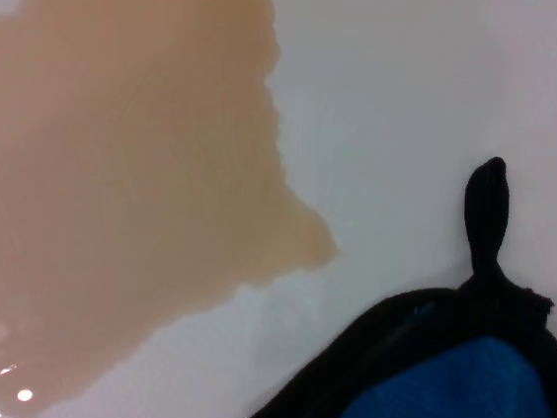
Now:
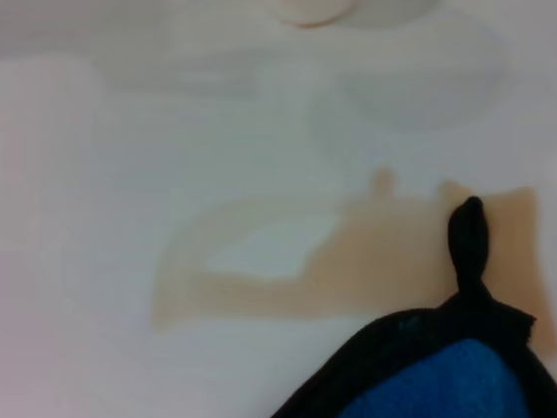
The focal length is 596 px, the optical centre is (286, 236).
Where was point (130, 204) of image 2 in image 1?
out of view
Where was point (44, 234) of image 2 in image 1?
out of view
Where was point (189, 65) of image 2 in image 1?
out of view
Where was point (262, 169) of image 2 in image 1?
out of view
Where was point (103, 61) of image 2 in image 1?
out of view
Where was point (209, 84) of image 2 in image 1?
out of view
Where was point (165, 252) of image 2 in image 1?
out of view
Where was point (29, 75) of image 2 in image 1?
out of view
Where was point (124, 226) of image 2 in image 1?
out of view
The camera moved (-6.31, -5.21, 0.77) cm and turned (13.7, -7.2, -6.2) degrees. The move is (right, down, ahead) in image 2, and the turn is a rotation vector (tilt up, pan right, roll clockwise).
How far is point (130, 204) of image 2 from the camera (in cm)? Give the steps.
In image 1: out of view, so can't triangulate
Estimated depth ≈ 21.2 cm
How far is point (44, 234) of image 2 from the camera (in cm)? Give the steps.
In image 1: out of view, so can't triangulate
Estimated depth ≈ 20.7 cm
